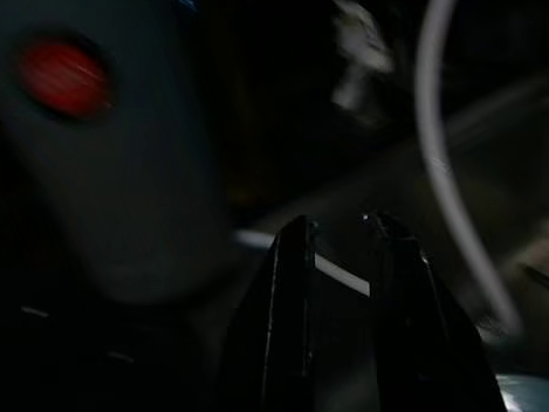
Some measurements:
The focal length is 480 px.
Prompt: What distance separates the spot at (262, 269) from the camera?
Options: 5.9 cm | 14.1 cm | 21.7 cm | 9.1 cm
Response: 9.1 cm

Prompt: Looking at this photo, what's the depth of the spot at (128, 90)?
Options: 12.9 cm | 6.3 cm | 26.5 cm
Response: 26.5 cm

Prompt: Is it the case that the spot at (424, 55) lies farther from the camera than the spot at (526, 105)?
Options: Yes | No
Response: No

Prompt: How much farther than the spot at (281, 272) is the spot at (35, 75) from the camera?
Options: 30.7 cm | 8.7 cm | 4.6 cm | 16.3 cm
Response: 16.3 cm

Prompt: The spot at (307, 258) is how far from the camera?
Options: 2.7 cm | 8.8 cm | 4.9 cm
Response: 8.8 cm

